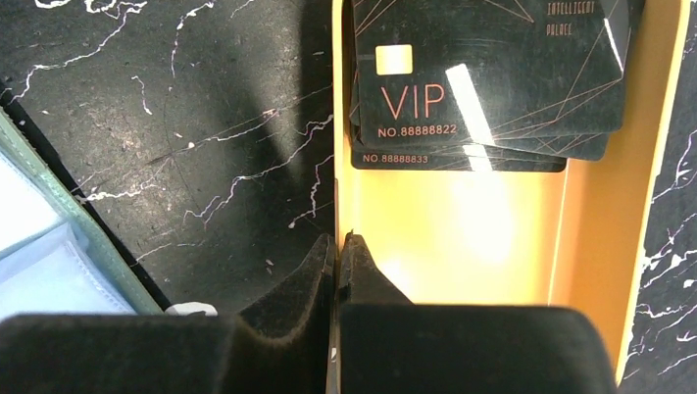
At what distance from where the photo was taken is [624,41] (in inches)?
4.94

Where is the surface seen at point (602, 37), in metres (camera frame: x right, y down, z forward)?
(0.077, -0.048, 0.125)

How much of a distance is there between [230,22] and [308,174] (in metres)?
0.060

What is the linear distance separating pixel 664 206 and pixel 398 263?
15.2 cm

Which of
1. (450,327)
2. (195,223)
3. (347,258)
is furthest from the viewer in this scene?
(195,223)

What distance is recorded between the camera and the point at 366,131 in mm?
136

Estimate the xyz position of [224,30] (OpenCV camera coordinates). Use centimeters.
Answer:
(-4.2, -5.6, 14.4)

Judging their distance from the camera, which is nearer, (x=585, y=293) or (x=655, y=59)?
(x=655, y=59)

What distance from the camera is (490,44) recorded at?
0.416 ft

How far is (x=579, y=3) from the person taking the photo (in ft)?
0.405

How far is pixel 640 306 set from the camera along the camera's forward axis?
9.15 inches

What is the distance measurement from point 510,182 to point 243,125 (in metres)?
0.106

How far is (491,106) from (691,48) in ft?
0.454

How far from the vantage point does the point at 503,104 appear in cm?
13.2

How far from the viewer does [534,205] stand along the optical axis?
0.172 m

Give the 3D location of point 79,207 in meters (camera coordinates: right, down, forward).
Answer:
(-0.091, 0.003, 0.146)

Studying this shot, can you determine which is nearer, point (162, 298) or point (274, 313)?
point (274, 313)

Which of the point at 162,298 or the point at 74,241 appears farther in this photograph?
the point at 162,298

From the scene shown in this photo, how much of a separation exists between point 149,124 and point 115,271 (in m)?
0.054

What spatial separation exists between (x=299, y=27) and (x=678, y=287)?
0.251m

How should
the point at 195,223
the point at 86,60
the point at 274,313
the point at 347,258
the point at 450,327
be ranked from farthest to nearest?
1. the point at 195,223
2. the point at 86,60
3. the point at 347,258
4. the point at 274,313
5. the point at 450,327

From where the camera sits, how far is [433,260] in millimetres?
178

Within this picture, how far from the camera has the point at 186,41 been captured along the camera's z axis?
14.2cm
